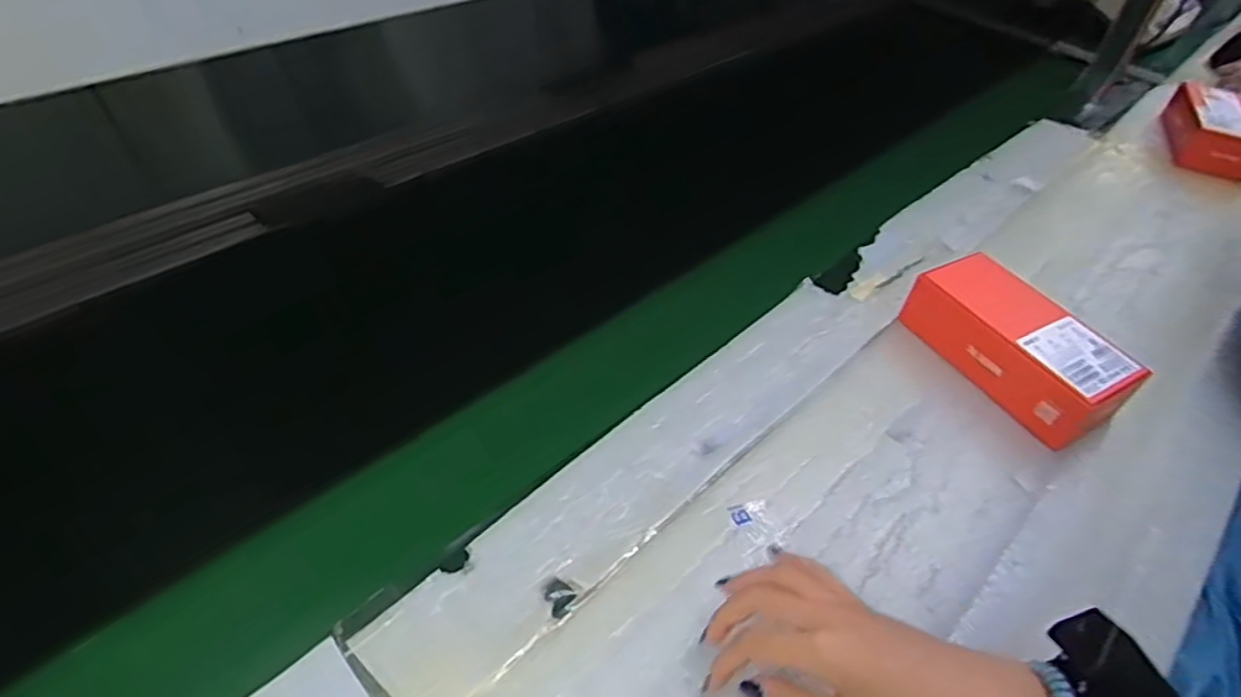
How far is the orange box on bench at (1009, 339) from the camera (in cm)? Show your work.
Edges: (917, 276), (1112, 415)
Actual size ~ 22.4 cm
Size in the image = sqrt((1112 - 917)**2 + (415 - 276)**2) = 239 px
Focal length ~ 710 px
Distance from the camera = focal length * actual size / size in the image = 710 * 22.4 / 239 = 66.5 cm
